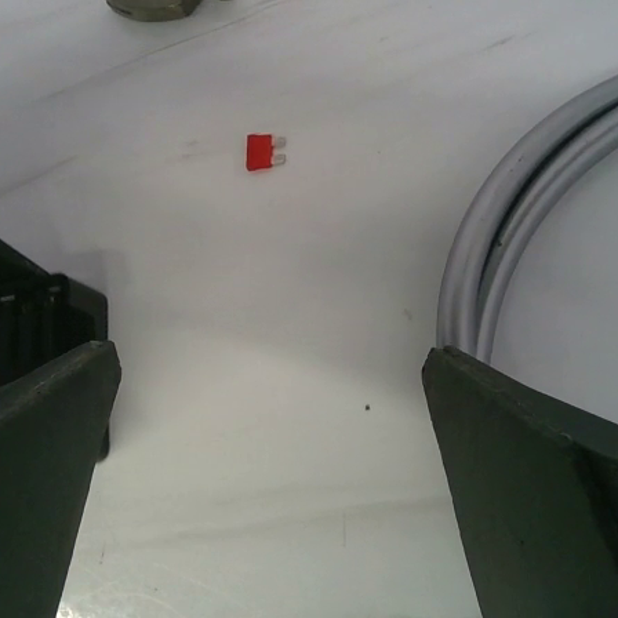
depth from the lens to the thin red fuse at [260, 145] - 27.4 cm.
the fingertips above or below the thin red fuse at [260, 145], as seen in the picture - Below.
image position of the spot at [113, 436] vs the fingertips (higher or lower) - Lower.
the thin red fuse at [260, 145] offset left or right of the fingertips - 0.5 cm left.
